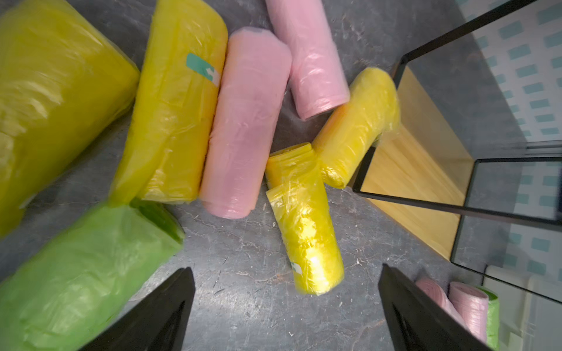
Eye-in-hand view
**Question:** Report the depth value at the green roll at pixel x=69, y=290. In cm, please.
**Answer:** 10.5 centimetres

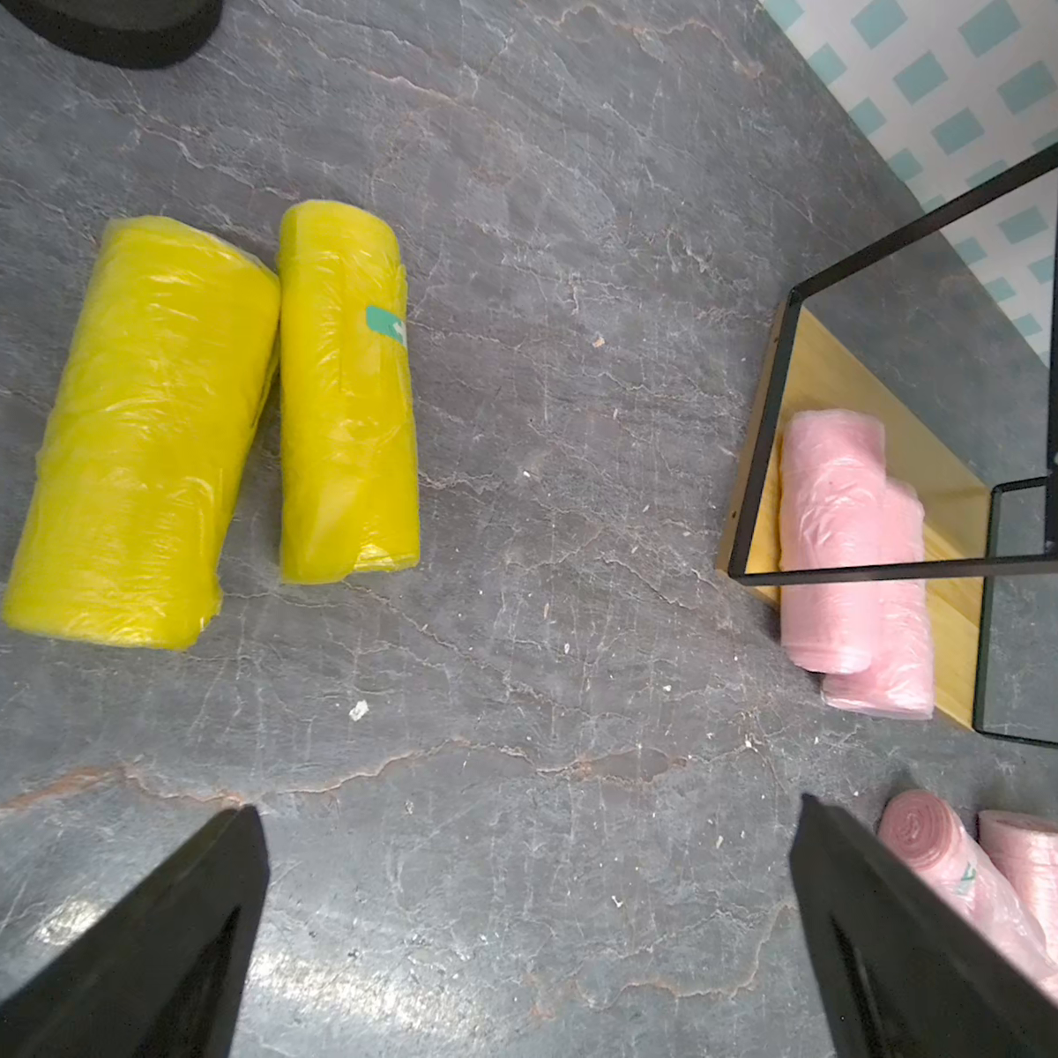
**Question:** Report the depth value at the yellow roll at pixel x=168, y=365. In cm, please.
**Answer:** 19.2 centimetres

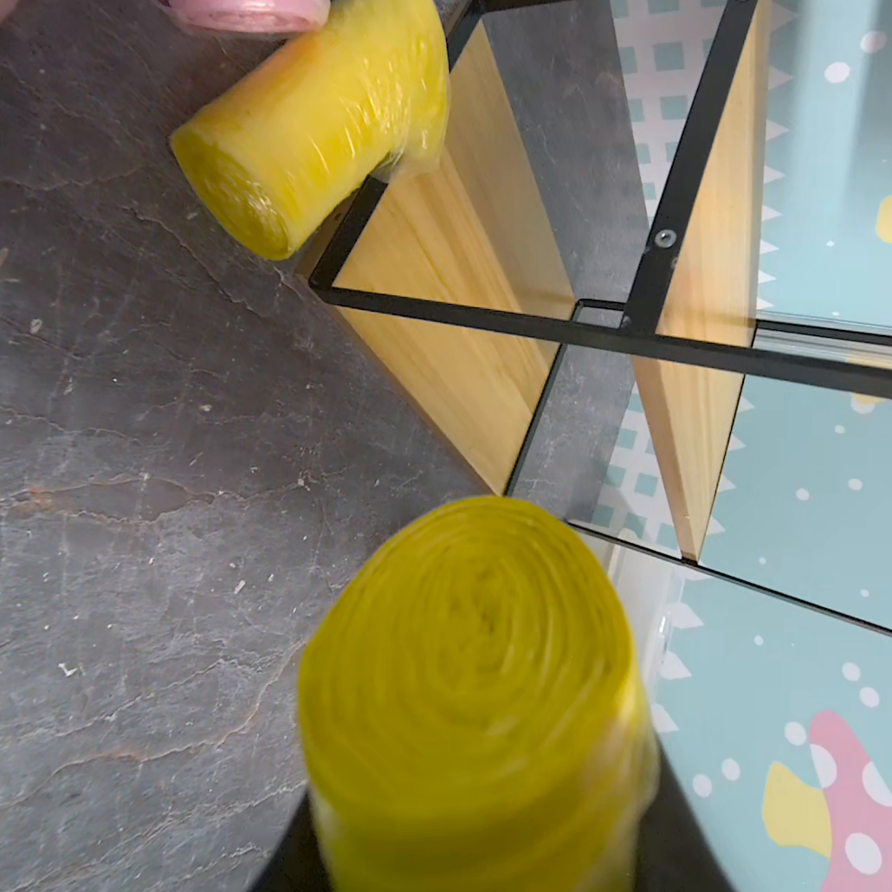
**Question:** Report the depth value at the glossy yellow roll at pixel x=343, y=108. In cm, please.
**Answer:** 23.3 centimetres

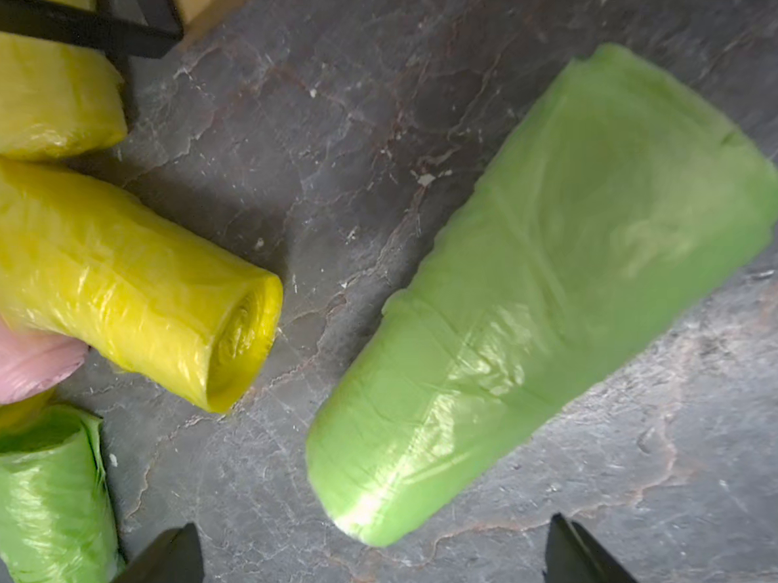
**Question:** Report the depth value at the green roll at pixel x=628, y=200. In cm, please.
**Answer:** 9.1 centimetres

